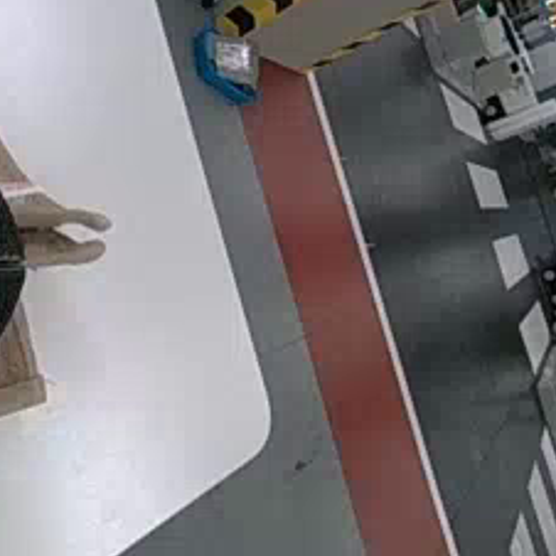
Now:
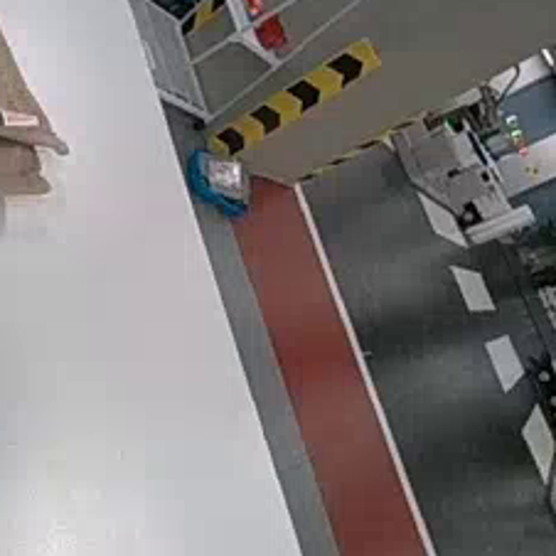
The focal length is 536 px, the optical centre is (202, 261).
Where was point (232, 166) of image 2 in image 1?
[241, 48]
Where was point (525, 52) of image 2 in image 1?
out of view
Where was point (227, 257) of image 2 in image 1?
[233, 145]
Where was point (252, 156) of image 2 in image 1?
[262, 39]
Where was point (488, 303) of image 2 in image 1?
[501, 202]
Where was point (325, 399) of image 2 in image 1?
[326, 289]
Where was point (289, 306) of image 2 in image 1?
[294, 197]
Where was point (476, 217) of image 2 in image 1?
[499, 112]
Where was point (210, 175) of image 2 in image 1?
[217, 59]
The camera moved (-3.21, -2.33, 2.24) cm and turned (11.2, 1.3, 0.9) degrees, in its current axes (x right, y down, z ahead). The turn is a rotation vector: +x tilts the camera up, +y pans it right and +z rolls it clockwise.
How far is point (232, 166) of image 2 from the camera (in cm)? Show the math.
Same point in image 1: (241, 48)
Lens distortion: small
With the camera's turn undone = (241, 48) rotated by (-11.2, -1.3, -0.9) degrees = (225, 162)
Shift in x = 225 - 232 = -7 px, too small to triangulate
Depth by eye: about 222.7 cm
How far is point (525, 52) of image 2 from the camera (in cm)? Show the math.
Same point in image 1: out of view, so can't triangulate
Depth by eye: about 229.9 cm
